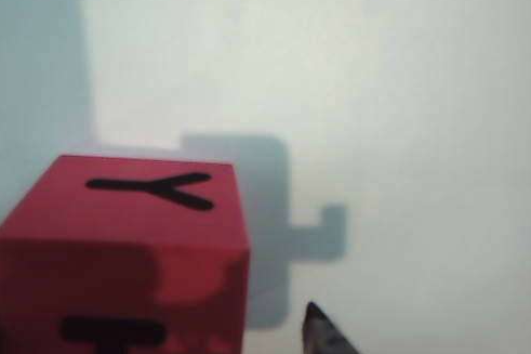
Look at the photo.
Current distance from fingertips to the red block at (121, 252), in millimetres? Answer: 17
